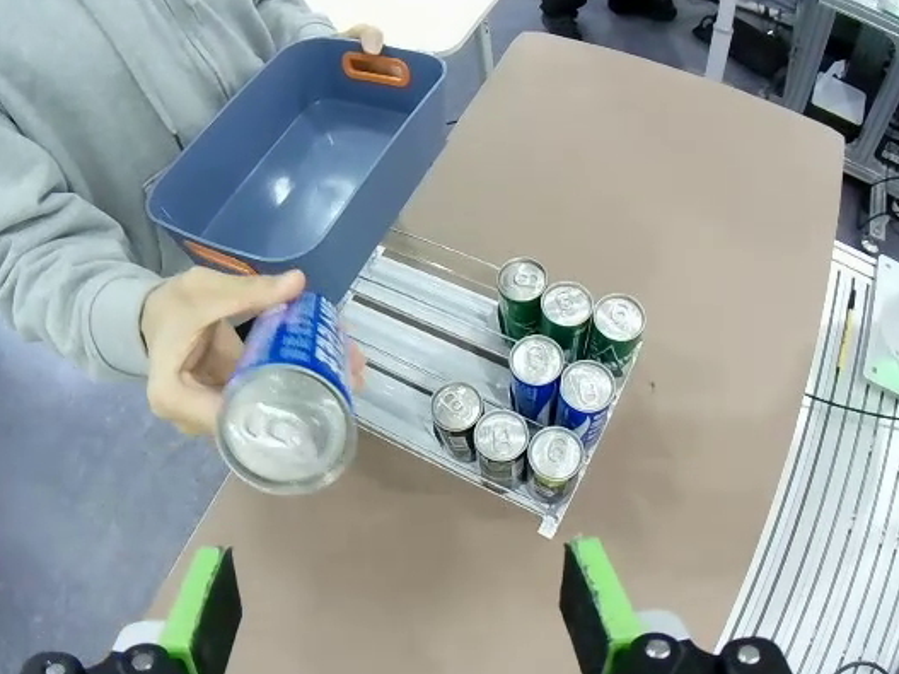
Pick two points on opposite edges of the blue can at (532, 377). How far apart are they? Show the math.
Real size ≈ 4.3 cm
Edges: (513, 373), (558, 383)
Apparent size = √((558 - 513)² + (383 - 373)²) = 46 px
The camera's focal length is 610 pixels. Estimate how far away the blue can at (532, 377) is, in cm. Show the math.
Depth = focal length × real size / apparent size = 610 × 4.3 / 46 = 57.0 cm
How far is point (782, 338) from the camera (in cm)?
67.0
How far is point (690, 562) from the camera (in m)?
0.592
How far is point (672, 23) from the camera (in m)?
2.189
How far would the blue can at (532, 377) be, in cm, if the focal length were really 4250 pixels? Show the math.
Depth = focal length × real size / apparent size = 4250 × 4.3 / 46 = 397.3 cm
